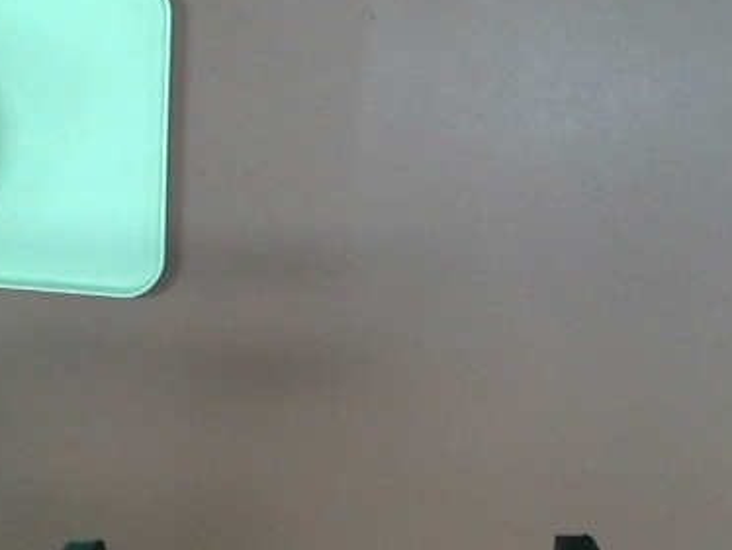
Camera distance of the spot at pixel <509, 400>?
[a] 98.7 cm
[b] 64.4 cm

[b] 64.4 cm

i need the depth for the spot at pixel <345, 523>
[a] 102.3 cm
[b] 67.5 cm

[b] 67.5 cm

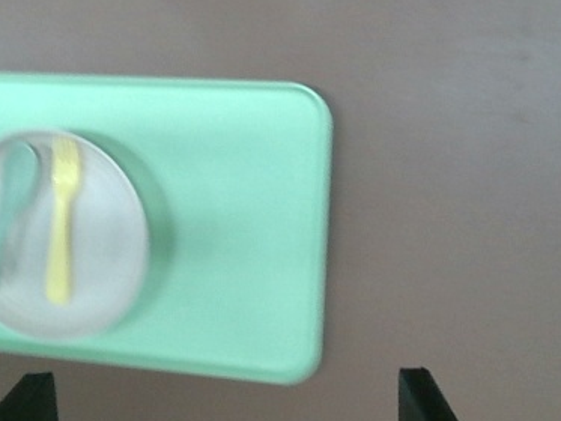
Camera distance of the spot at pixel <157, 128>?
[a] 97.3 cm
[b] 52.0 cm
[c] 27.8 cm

[b] 52.0 cm

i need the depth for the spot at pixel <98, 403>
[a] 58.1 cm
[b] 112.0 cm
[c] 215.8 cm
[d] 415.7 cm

[a] 58.1 cm

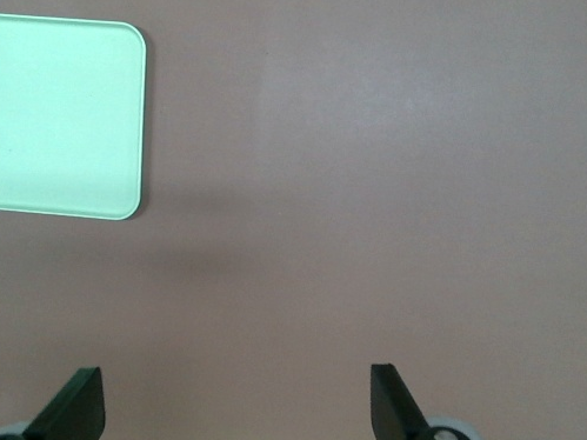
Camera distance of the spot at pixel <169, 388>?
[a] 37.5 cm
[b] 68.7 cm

[b] 68.7 cm

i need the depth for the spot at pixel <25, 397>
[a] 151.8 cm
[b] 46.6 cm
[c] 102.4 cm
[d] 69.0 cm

[d] 69.0 cm

